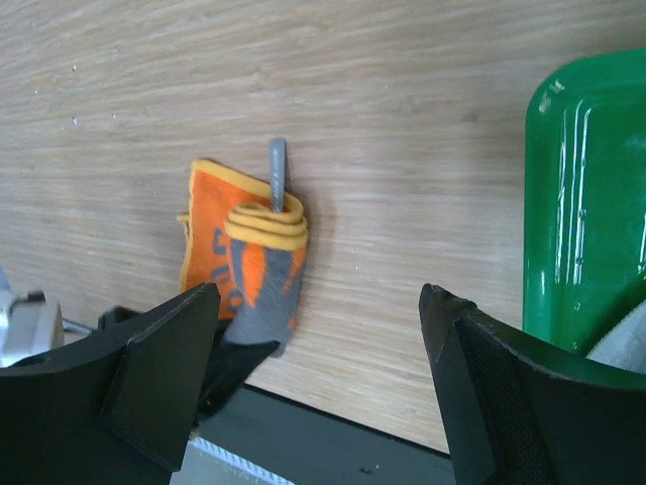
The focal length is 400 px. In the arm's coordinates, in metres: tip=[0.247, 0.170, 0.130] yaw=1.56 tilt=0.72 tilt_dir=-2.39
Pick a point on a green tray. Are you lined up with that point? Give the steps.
Green tray: at (580, 182)
Spot straight below the gripper: (418, 211)
Offset right in the picture ≈ 0.080 m
Offset up in the picture ≈ 0.029 m
Picture right, in the arm's axes = (cos(yaw), sin(yaw)) = (cos(1.56), sin(1.56)) = (0.011, 1.000)
Picture up, in the arm's axes = (-sin(yaw), cos(yaw)) = (-1.000, 0.011)
Move = offset right * picture right + offset up * picture up = 0.080 * (0.011, 1.000) + 0.029 * (-1.000, 0.011) = (-0.028, 0.080) m
Goal = tip + move = (0.247, 0.170) + (-0.028, 0.080) = (0.219, 0.250) m
Length of the move = sqrt((-0.028)^2 + 0.080^2) = 0.085 m
Lined up (within 0.02 m)? 0.085 >= 0.02, so no
